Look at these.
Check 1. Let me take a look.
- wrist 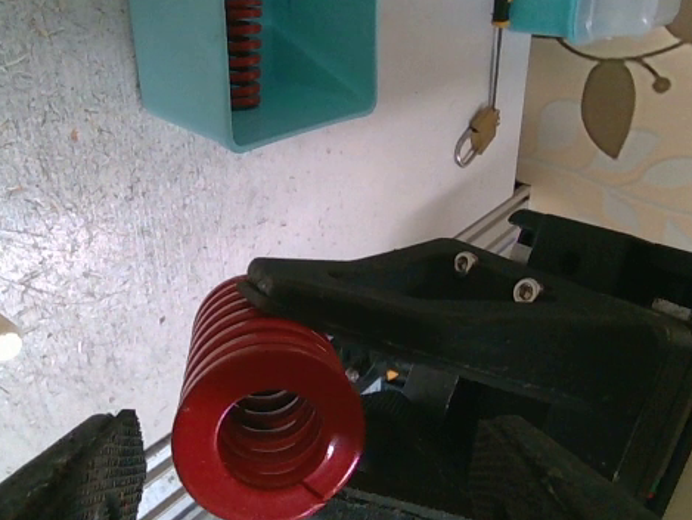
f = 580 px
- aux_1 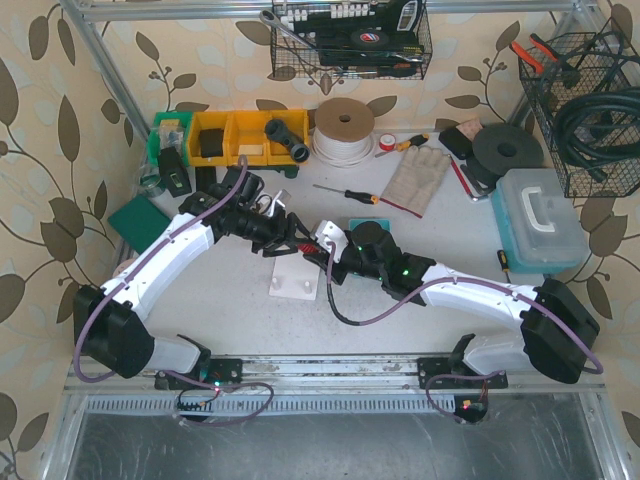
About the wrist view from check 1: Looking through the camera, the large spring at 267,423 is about 10 cm away.
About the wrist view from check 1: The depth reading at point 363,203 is 46 cm.
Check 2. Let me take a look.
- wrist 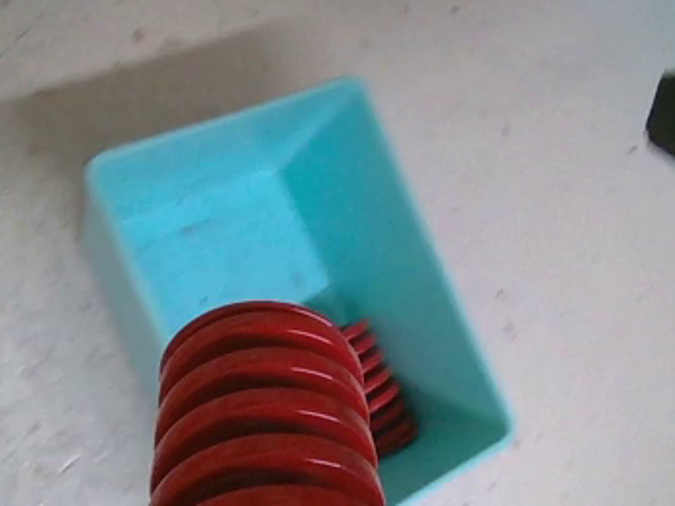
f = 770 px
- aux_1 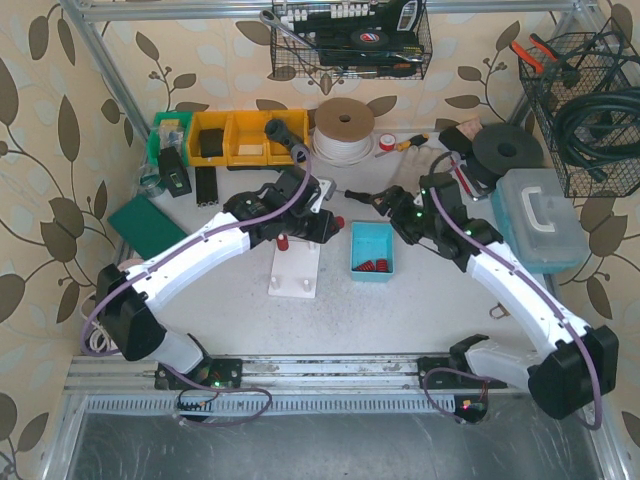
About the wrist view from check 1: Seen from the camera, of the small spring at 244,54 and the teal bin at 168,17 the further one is the small spring.
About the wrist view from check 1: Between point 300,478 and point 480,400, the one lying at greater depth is point 480,400.
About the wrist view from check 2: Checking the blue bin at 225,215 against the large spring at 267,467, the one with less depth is the large spring.
